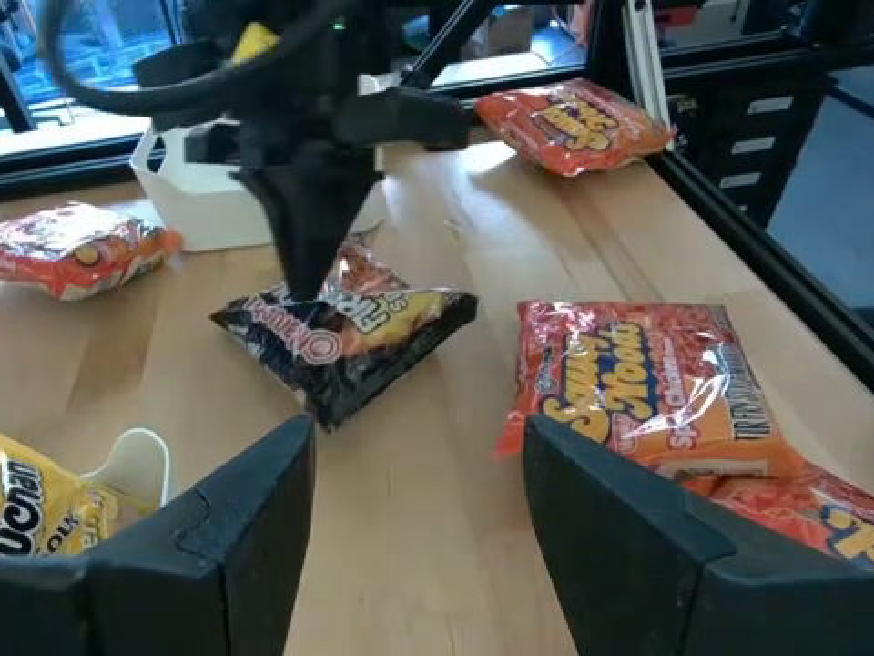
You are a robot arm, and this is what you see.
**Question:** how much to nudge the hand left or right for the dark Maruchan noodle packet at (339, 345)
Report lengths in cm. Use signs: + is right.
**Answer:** -2.4

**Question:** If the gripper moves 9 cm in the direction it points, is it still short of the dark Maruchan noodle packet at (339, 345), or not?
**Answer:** Yes

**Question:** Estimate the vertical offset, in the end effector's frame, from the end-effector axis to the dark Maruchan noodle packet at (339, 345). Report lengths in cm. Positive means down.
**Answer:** 6.3

